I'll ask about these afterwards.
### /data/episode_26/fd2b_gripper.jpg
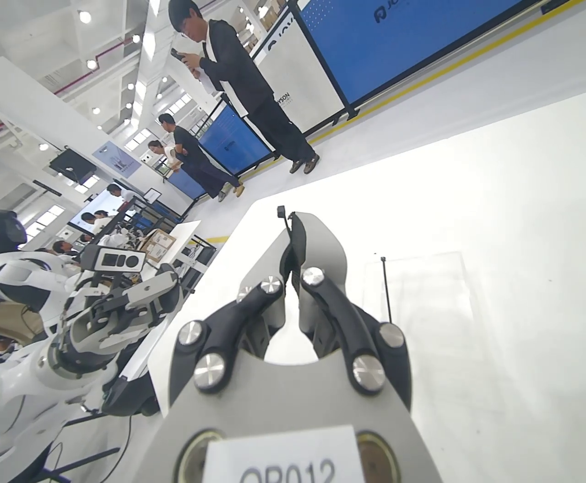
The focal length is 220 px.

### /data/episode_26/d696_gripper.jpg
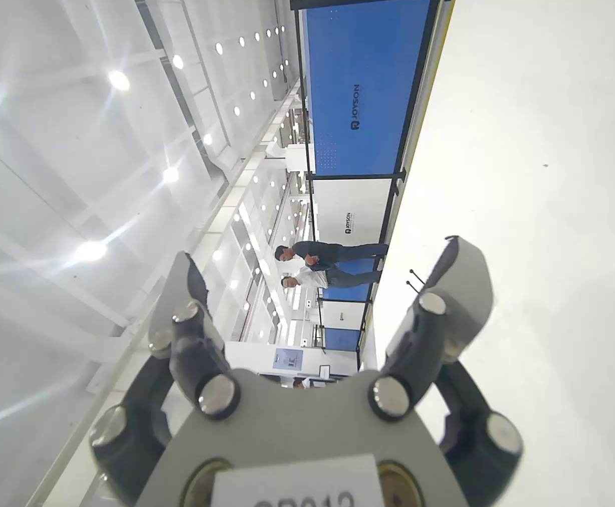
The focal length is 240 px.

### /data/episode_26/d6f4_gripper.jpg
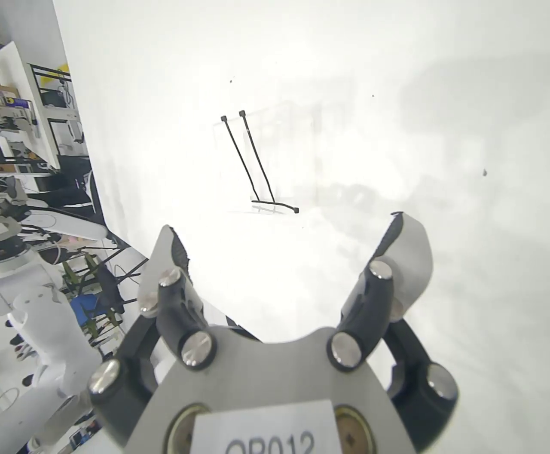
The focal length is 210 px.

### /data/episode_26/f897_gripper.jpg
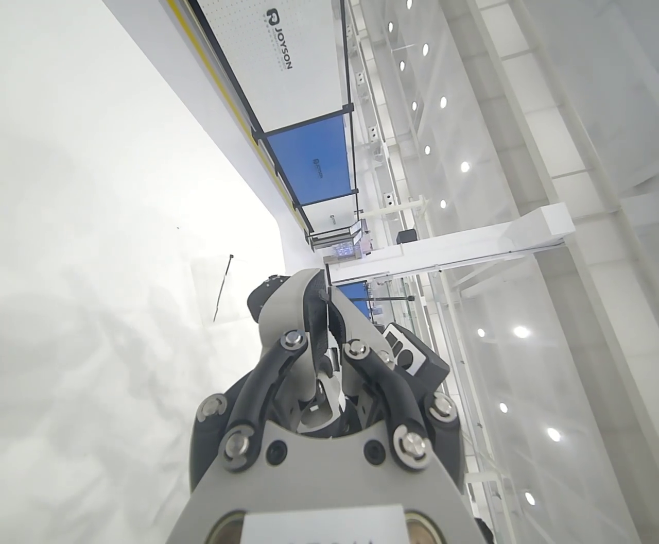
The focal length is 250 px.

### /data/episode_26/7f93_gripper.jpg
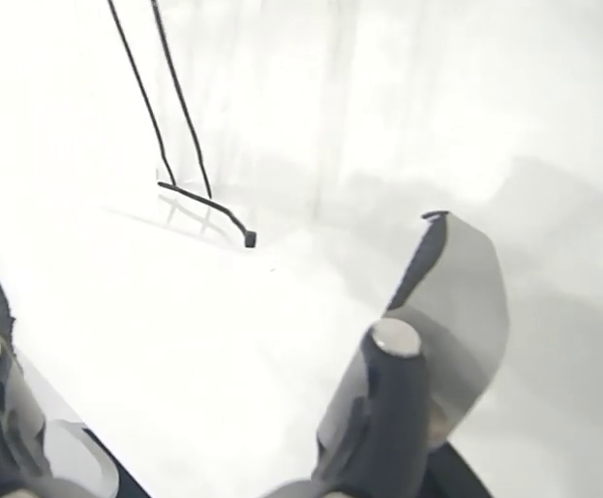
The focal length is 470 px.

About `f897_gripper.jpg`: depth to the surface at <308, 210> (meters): 3.33
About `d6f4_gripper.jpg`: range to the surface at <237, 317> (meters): 0.33
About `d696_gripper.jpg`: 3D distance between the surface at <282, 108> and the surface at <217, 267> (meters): 4.40
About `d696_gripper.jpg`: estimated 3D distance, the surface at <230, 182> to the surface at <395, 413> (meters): 5.33
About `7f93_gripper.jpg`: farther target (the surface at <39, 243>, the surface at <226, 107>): surface at <39, 243>
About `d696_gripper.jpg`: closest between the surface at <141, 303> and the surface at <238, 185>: surface at <141, 303>
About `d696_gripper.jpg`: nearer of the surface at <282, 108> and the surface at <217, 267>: surface at <217, 267>
